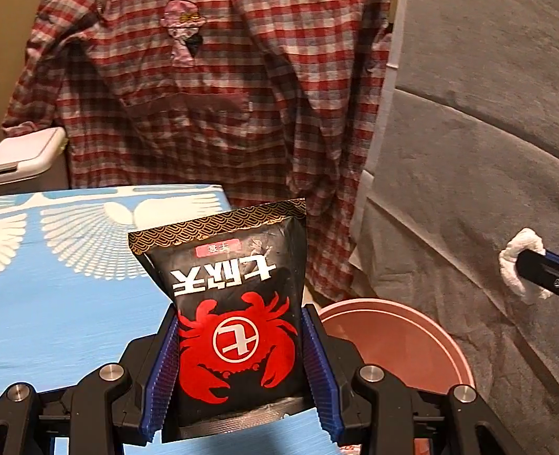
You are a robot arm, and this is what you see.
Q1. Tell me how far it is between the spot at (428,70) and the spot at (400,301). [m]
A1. 0.351 m

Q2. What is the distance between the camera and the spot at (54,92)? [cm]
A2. 57.6 cm

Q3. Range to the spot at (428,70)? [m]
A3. 0.382 m

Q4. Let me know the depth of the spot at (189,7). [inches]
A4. 20.6 in

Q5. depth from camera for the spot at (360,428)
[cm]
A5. 6.2 cm

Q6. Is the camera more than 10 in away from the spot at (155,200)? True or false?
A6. true

